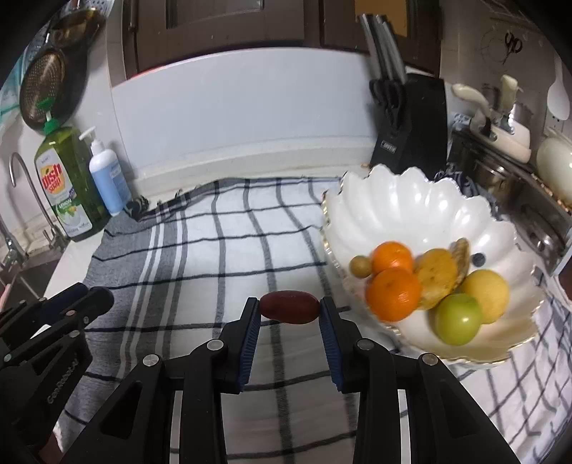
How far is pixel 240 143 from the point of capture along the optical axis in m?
0.39

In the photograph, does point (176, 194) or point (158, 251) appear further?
point (176, 194)

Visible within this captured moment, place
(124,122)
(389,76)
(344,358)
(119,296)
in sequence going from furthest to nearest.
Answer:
(124,122) → (389,76) → (119,296) → (344,358)

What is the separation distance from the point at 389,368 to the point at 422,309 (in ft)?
0.51

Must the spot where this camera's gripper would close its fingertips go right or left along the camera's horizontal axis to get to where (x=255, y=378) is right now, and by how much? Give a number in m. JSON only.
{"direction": "left", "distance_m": 0.029}

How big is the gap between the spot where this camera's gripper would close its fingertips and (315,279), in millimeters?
107

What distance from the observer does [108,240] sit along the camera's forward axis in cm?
27.6

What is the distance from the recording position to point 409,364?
66 millimetres

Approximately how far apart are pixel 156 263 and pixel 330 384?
24.8 cm

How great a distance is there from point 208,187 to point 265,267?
0.19m

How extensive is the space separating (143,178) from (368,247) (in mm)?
426

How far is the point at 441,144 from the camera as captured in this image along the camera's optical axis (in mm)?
325

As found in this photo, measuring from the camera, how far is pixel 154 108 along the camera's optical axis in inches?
11.27

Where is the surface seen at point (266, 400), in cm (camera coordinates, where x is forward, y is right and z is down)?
(14.4, -1.8, 12.4)

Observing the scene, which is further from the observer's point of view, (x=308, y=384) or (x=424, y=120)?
(x=424, y=120)

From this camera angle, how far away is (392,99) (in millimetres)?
280

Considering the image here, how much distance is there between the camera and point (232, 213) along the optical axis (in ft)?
1.06

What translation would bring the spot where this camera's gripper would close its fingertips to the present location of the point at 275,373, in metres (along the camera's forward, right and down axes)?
(0.033, -0.013, 0.070)

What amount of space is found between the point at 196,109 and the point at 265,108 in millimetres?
128

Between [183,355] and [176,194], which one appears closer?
[183,355]

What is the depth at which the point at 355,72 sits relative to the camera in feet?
1.03

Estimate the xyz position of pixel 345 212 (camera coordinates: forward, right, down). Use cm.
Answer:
(24.8, 6.5, -3.8)

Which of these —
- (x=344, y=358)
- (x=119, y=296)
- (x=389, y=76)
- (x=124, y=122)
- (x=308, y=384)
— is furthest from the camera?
(x=124, y=122)

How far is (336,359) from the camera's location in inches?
2.93

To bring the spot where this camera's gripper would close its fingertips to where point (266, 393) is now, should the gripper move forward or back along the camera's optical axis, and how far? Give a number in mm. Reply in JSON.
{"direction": "forward", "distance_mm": 19}

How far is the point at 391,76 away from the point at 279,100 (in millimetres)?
206

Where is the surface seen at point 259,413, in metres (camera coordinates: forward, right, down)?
(0.135, -0.023, 0.132)
